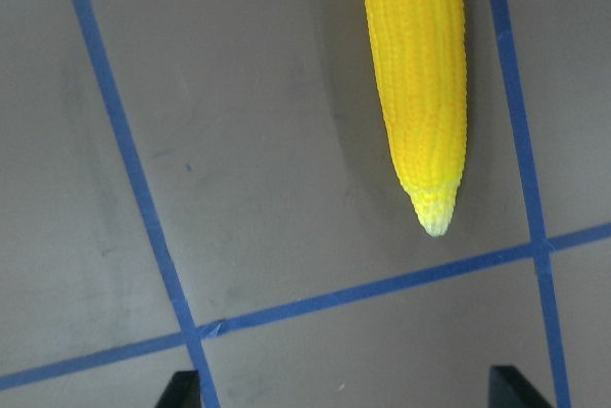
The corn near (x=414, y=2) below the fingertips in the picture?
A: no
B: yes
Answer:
A
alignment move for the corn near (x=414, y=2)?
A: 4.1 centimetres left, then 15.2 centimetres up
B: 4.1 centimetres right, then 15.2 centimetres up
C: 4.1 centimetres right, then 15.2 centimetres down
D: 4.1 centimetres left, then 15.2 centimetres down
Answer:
B
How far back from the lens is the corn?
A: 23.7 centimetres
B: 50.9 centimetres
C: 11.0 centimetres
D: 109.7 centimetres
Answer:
A
